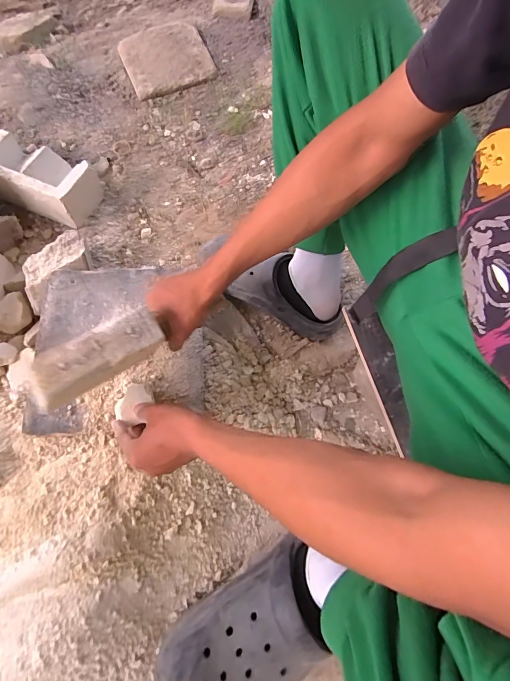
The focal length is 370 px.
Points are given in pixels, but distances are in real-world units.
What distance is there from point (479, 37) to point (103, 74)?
2.968 feet

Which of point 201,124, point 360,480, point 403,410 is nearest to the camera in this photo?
point 360,480

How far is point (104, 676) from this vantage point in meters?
0.460

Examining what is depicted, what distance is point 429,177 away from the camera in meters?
0.350

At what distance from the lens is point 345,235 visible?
0.484 metres

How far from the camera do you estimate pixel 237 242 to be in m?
0.417

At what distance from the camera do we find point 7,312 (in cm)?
59.5

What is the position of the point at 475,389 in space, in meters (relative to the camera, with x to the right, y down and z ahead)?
(0.176, 0.032, 0.321)

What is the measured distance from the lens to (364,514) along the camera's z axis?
25.6 centimetres

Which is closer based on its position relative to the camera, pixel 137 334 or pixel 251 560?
pixel 137 334

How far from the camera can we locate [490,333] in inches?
10.64

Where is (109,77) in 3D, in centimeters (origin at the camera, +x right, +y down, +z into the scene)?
(-35.6, -64.4, 78.0)

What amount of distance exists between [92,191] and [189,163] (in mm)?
211

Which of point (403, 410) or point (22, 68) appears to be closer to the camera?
point (403, 410)

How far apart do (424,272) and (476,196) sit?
0.361ft

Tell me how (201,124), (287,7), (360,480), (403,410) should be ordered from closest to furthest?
(360,480)
(287,7)
(403,410)
(201,124)

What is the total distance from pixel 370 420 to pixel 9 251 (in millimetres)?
699

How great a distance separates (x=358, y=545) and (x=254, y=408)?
36.3cm

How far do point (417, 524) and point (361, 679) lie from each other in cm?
15.9

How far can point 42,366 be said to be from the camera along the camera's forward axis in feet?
1.247

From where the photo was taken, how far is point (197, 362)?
0.580 m

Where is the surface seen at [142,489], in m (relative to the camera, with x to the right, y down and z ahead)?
(-0.142, 0.172, 0.508)
